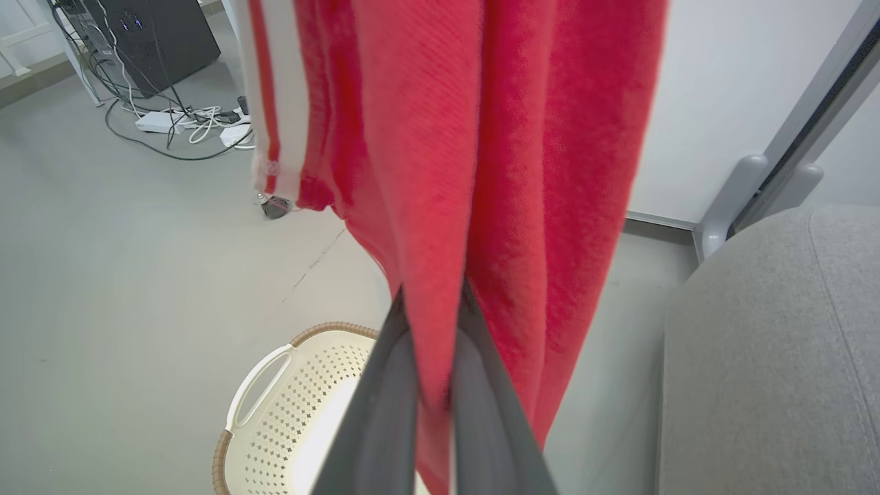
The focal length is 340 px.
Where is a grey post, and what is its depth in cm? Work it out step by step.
Pixel: (735, 192)
Edge pixels: (696, 254), (762, 154)
Apparent size = √((762 − 696)² + (254 − 154)²) = 120 px
True size ≈ 19.9 cm
Distance from the camera = focal length × true size / apparent size = 340 × 19.9 / 120 = 56.4 cm
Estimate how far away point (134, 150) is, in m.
1.137
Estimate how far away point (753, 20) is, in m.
0.406
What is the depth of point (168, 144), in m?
1.124
